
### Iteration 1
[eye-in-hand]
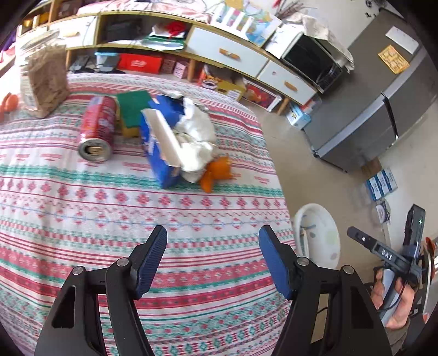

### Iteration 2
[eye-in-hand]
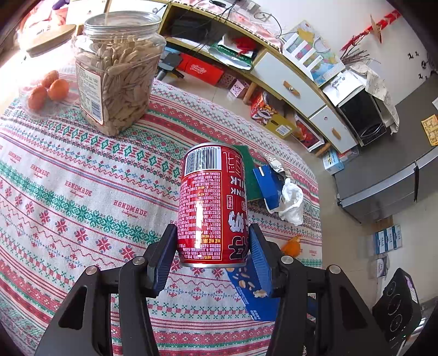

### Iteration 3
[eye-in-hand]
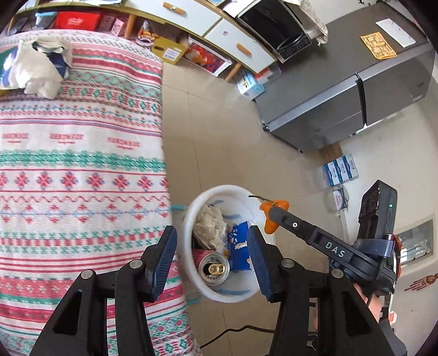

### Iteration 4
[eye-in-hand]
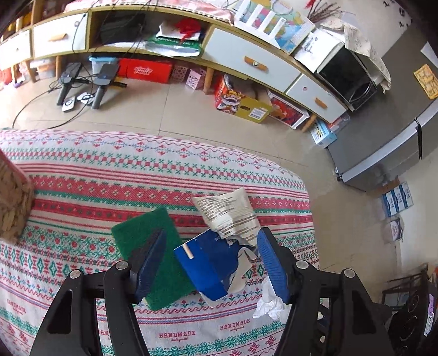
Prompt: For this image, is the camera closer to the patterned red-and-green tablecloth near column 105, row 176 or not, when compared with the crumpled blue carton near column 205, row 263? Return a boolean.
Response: False

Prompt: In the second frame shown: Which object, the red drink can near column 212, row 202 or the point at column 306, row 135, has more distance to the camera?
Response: The point at column 306, row 135.

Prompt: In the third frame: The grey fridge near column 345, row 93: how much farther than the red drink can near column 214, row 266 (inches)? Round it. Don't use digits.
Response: Twenty-two inches.

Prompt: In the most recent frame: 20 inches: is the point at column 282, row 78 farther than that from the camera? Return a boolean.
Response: True

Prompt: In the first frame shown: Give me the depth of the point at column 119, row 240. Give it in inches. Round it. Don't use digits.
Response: Six inches.

